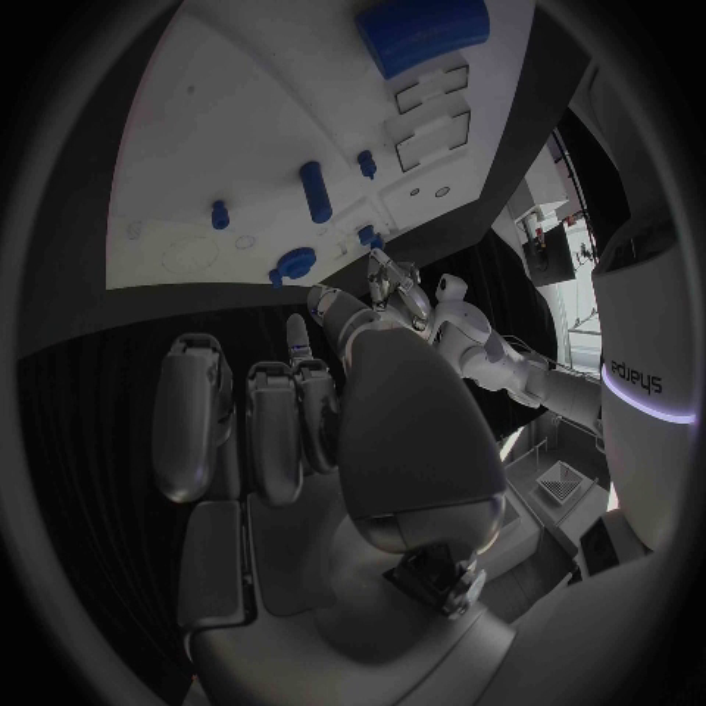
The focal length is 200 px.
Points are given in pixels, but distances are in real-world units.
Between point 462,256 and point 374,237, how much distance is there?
4.617ft

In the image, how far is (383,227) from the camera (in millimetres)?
291

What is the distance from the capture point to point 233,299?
0.327 metres

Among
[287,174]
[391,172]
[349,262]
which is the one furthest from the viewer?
[349,262]

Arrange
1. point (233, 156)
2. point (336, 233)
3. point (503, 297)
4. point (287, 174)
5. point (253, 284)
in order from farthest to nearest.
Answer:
point (503, 297) → point (253, 284) → point (336, 233) → point (287, 174) → point (233, 156)

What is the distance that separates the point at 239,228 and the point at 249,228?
0.012 m

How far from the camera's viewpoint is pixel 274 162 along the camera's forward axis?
0.106 m

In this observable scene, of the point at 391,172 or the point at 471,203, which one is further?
the point at 471,203

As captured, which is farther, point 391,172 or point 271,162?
point 391,172

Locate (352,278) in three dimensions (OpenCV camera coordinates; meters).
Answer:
(0.015, -0.164, 0.539)

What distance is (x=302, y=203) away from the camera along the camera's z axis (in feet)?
0.536

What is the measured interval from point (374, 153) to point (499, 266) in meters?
1.642

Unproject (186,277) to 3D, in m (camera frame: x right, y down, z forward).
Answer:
(-0.194, -0.072, 0.185)

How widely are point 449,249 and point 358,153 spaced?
577 millimetres

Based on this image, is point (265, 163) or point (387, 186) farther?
point (387, 186)

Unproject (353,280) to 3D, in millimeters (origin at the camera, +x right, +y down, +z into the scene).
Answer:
(20, -166, 555)

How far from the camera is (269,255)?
0.245m

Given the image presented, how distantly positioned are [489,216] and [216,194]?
0.566m

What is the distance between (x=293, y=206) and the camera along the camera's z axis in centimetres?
16.3

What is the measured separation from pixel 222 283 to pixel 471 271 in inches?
62.78

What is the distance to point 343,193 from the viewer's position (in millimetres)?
187

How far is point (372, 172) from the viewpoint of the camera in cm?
14.6

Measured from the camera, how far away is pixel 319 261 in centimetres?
33.9
